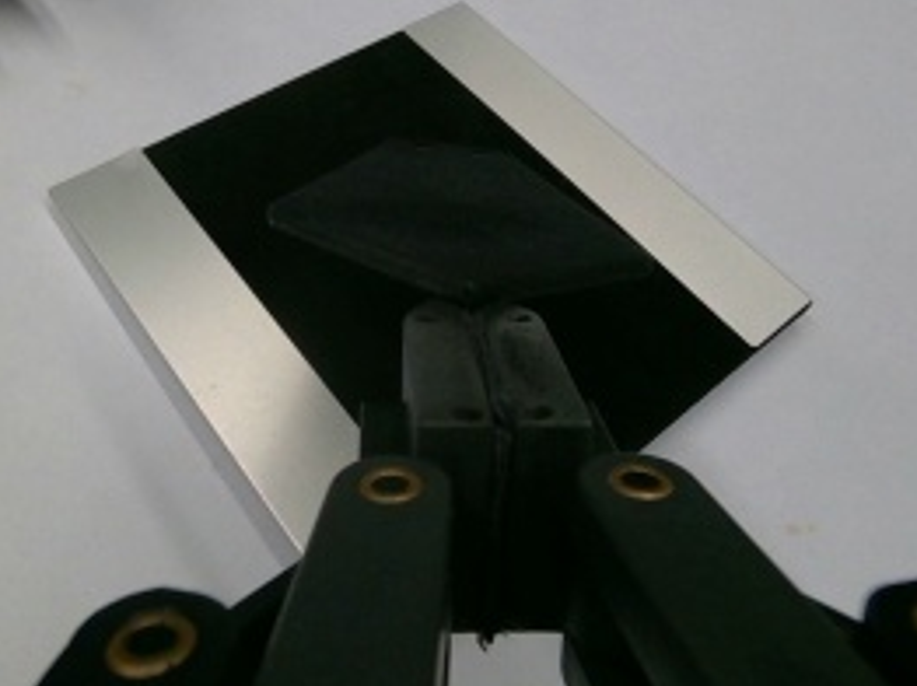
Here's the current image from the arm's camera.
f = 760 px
The maximum extent of the silver strip at (754,299) is roughly 15.5 cm.
The depth at the silver strip at (754,299) is 22.4 cm.
